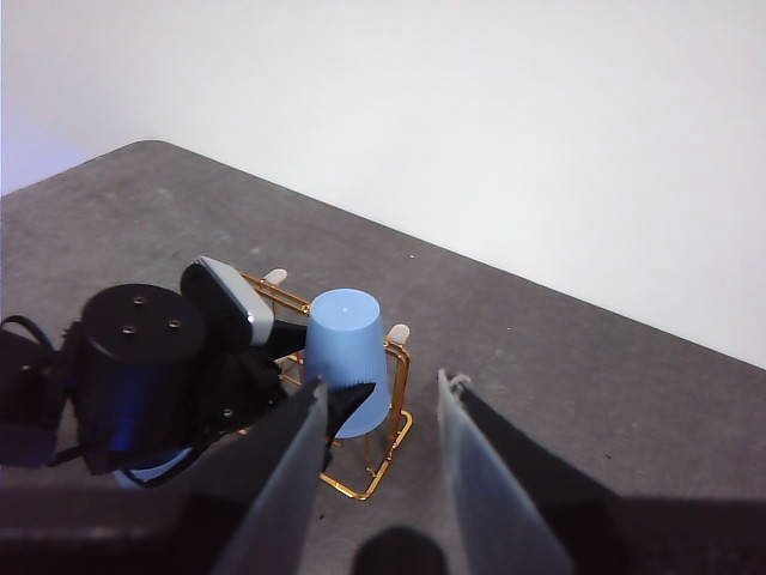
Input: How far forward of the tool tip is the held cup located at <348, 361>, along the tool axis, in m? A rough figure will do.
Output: 0.17 m.
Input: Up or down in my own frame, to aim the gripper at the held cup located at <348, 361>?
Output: Down.
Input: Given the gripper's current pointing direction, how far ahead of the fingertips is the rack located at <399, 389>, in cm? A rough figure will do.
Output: 36 cm.
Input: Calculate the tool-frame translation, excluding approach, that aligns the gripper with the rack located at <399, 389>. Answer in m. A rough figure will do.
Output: Right 0.01 m / down 0.23 m.
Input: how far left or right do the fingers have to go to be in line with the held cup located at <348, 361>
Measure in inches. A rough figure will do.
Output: Left 1 in.
